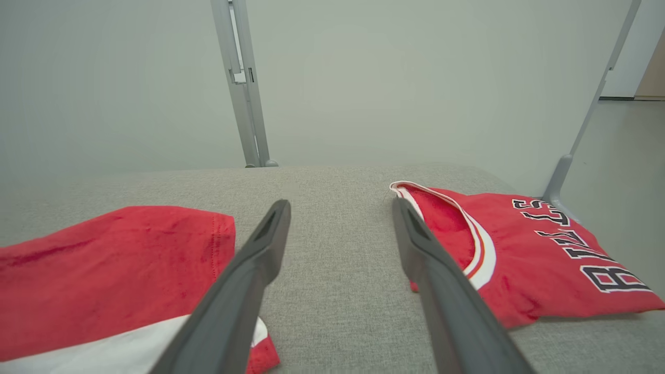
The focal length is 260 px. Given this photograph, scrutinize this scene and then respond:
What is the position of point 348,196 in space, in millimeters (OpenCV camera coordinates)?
(24, 15, 364)

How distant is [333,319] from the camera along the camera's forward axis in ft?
0.681

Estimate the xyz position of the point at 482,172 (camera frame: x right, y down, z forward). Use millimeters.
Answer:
(274, -24, 461)

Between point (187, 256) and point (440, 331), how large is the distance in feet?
0.704

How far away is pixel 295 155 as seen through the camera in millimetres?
795

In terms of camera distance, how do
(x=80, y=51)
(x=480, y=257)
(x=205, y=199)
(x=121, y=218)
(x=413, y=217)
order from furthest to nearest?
(x=80, y=51) → (x=205, y=199) → (x=480, y=257) → (x=121, y=218) → (x=413, y=217)

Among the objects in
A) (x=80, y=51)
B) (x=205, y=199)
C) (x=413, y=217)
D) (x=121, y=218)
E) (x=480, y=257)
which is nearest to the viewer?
(x=413, y=217)

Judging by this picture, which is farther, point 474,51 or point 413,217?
point 474,51

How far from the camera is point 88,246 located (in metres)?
0.186

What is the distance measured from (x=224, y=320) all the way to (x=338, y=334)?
16.3 cm

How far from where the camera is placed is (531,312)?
198 mm

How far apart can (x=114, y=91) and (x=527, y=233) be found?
936 mm

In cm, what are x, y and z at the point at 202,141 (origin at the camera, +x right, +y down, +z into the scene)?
(-37.9, -13.1, 74.8)

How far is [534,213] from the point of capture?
299mm

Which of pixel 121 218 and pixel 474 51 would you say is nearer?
pixel 121 218

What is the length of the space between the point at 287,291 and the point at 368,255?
0.288 ft

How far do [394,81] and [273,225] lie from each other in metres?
0.700

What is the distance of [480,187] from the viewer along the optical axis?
401 mm

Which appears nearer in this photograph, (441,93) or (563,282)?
(563,282)

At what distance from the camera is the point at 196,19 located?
59.5 cm

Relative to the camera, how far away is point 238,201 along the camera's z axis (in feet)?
1.152

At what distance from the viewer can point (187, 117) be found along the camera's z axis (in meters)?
0.712

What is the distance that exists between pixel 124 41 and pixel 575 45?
3.851 feet
